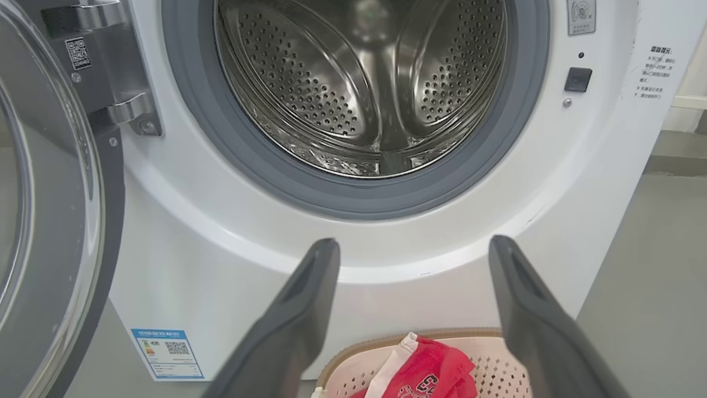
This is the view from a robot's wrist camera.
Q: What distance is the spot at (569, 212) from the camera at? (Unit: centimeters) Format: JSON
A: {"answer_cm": 38}
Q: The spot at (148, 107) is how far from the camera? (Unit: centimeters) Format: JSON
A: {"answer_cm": 36}
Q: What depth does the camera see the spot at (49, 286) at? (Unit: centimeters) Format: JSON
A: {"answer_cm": 25}
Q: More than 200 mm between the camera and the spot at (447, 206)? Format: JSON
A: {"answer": true}
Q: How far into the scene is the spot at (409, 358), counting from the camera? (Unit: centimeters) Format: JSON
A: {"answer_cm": 48}
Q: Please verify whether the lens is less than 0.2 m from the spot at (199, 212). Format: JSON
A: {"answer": false}
